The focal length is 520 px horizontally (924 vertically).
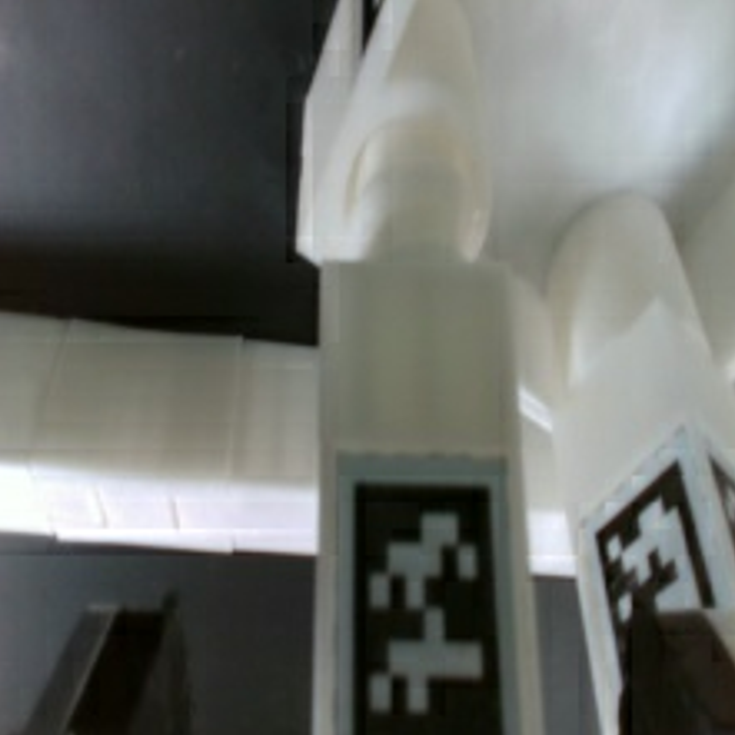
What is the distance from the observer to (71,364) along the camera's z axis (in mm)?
147

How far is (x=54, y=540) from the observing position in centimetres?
20.6

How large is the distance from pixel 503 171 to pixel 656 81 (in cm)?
3.5

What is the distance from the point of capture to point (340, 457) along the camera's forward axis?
7.5cm

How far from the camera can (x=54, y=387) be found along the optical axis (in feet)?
0.47

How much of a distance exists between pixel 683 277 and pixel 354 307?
85 millimetres

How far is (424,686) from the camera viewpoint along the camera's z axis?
6.9 centimetres

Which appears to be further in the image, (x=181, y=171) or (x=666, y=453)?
(x=181, y=171)

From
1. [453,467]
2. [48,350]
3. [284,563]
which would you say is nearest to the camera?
[453,467]

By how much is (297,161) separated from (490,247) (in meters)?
0.05

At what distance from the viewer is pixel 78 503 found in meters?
0.14

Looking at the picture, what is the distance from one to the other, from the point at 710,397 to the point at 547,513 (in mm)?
48

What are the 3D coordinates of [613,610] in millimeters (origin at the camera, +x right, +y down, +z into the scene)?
(49, 27, 104)

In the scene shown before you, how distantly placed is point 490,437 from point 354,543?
0.02 metres

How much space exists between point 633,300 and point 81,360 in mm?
142

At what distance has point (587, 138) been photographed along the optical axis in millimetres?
124

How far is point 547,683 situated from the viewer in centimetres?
27.3

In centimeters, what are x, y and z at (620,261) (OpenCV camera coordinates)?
(5.8, -1.4, 12.0)

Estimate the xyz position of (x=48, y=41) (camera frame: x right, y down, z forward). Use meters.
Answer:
(-0.071, -0.041, 0.118)

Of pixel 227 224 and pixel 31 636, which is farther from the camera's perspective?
pixel 31 636

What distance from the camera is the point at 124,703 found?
0.218ft

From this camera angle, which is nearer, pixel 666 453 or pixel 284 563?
pixel 666 453

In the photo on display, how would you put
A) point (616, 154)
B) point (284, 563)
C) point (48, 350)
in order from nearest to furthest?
1. point (616, 154)
2. point (48, 350)
3. point (284, 563)
